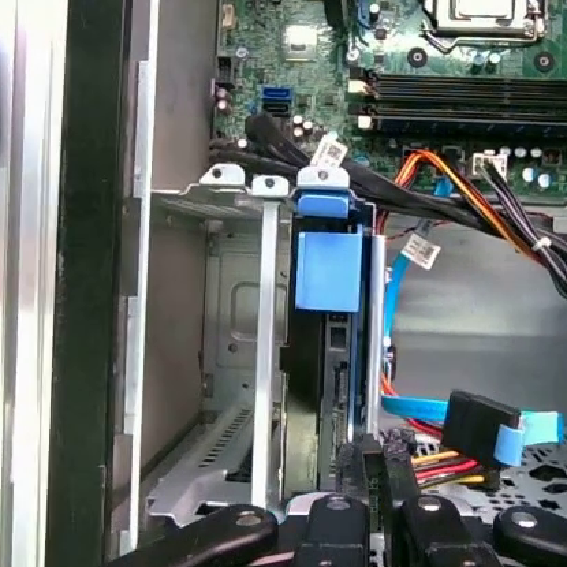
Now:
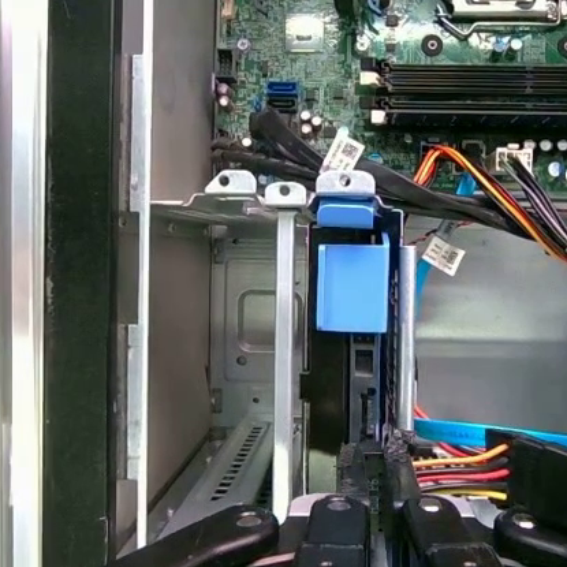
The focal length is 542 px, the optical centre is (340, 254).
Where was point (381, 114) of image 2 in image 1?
[368, 119]
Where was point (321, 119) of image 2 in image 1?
[312, 123]
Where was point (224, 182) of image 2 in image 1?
[217, 174]
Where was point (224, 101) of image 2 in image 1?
[223, 105]
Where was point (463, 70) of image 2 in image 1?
[446, 81]
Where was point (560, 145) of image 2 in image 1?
[534, 152]
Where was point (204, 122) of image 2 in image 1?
[203, 123]
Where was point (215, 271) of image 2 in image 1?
[210, 263]
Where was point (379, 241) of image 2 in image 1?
[354, 230]
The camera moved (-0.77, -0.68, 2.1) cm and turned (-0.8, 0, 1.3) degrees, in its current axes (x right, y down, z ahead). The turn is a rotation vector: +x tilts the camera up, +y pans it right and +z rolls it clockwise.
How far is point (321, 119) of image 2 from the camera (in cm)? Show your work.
Same point in image 1: (312, 123)
Lens distortion: small
With the camera's turn undone = (312, 123) rotated by (0.8, 0, -1.3) degrees = (309, 116)
Disparity in x = 309 - 321 = -12 px
Pixels from centre = 309 - 340 = -31 px
Depth = (focal length × move right - pixels from centre × move ahead) / disparity = (542 × (-0.77) - (-31) × 2.1) / (-12) = (-417.34 - (-65.1)) / (-12) = -352.24 / (-12) = 29.4 cm
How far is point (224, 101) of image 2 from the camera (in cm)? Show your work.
Same point in image 1: (223, 105)
Lens distortion: small
With the camera's turn undone = (223, 105) rotated by (0.8, 0, -1.3) degrees = (219, 100)
Disparity in x = 219 - 224 = -5 px, too small to triangulate
Depth ≈ 29.5 cm
